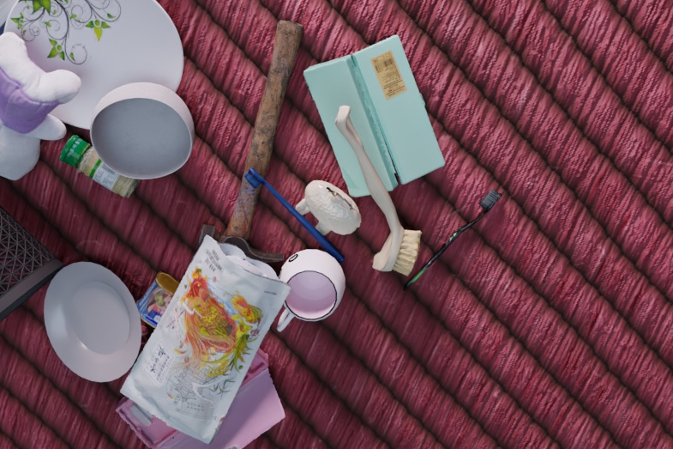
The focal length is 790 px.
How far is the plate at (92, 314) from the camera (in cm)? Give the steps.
Edges: (92, 262), (93, 381)
Physical size across the view ≈ 17.0 cm
Size in pixels = √((93 − 92)² + (381 − 262)²) = 119 px
Distance = focal length × physical size ÷ size in pixels = 790 × 17.0 ÷ 119 = 112.9 cm
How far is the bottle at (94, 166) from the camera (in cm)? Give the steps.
Edges: (64, 145), (135, 188)
Physical size across the view ≈ 11.3 cm
Size in pixels = √((135 − 64)² + (188 − 145)²) = 83 px
Distance = focal length × physical size ÷ size in pixels = 790 × 11.3 ÷ 83 = 107.6 cm
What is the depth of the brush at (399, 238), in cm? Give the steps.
Edges: (349, 106), (393, 272)
Physical size across the view ≈ 21.6 cm
Size in pixels = √((393 − 349)² + (272 − 106)²) = 172 px
Distance = focal length × physical size ÷ size in pixels = 790 × 21.6 ÷ 172 = 99.2 cm
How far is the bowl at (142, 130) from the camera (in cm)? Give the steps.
Edges: (90, 130), (194, 130)
Physical size across the view ≈ 13.6 cm
Size in pixels = 194 − 90 = 104 px
Distance = focal length × physical size ÷ size in pixels = 790 × 13.6 ÷ 104 = 103.3 cm
